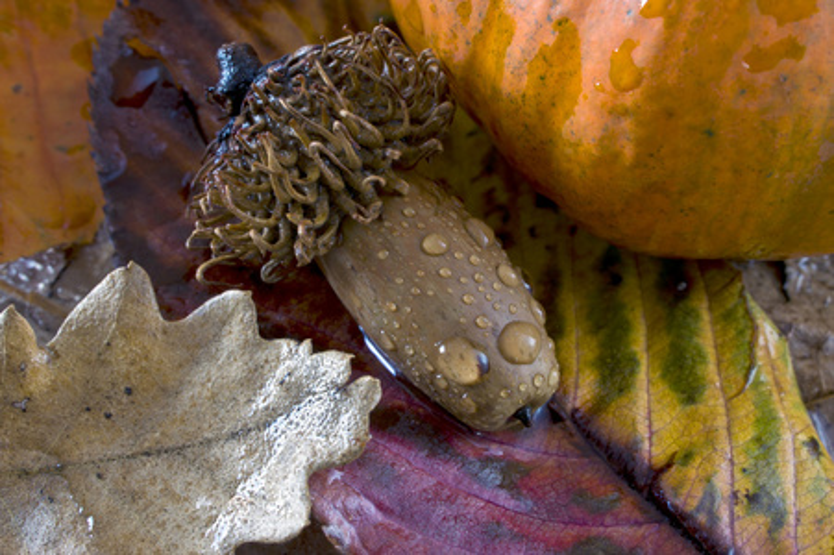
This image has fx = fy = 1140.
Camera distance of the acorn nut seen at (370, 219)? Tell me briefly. Close to 11.0 centimetres.
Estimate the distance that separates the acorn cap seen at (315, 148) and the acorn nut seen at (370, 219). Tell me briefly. Around 0.9 centimetres.
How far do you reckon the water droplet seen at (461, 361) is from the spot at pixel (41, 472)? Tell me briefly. It comes to 4.1 centimetres.
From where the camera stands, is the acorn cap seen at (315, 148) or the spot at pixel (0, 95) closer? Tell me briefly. That would be the acorn cap seen at (315, 148).
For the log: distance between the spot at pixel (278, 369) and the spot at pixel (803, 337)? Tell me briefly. Just about 6.1 centimetres.
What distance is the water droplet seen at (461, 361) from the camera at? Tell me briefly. The camera is 10.9 centimetres from the water droplet seen at (461, 361).
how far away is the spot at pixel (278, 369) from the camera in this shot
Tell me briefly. About 11.0 centimetres.
